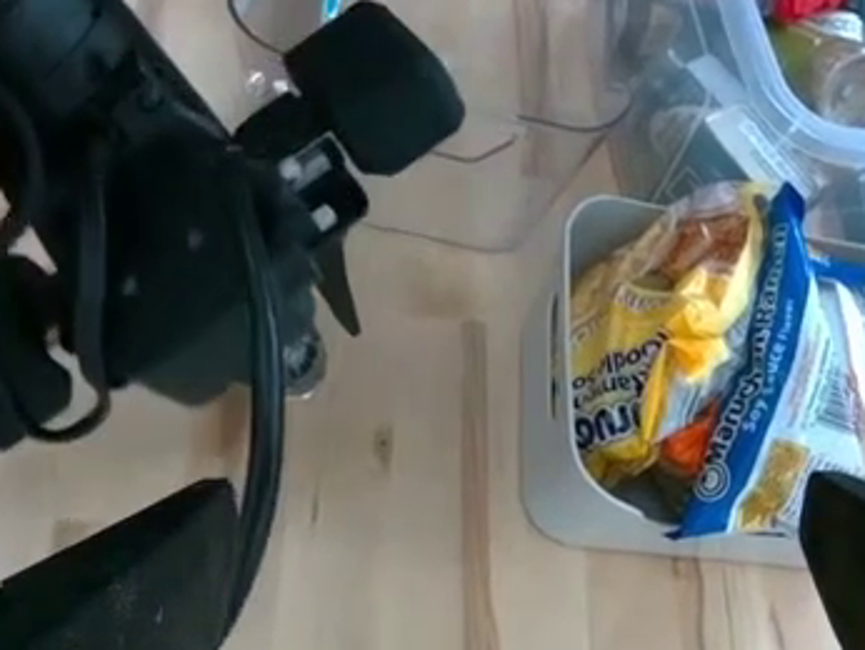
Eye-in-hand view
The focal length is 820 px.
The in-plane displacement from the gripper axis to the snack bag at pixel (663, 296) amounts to 7 centimetres right and 2 centimetres down.
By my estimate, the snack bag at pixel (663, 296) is 31 centimetres from the camera.
